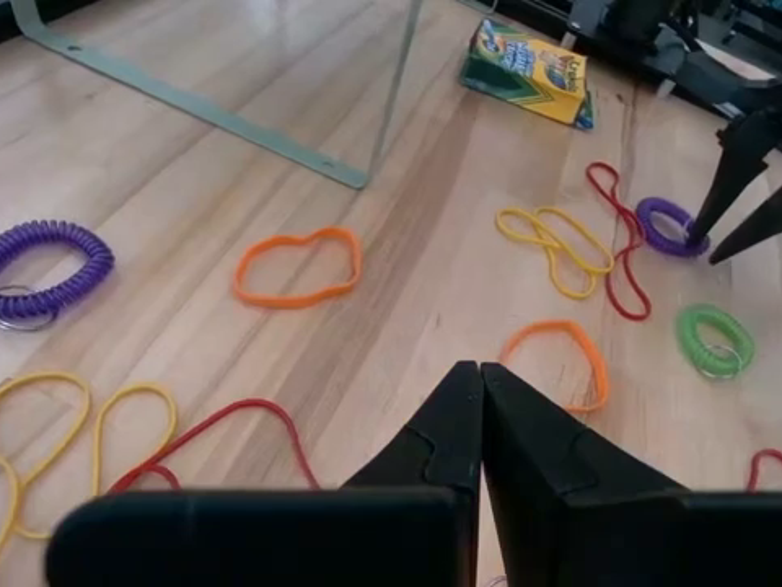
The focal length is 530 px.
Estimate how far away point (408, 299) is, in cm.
27.7
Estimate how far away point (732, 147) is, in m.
0.318
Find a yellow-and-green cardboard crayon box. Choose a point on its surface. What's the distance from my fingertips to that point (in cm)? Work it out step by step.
Where the fingertips would meet: at (481, 390), depth ≈ 11.0 cm
Yellow-and-green cardboard crayon box: at (527, 66), depth ≈ 42.7 cm
Forward = object depth - fingertip depth = 42.7 - 11.0 = 31.7 cm
Right of the fingertips ≈ 6.6 cm
Down from the fingertips ≈ -20.8 cm
Straight-line distance = √(forward² + right² + down²) = √(31.7² + 6.6² + (-20.8)²) = 38.5 cm
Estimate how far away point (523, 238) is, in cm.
33.1
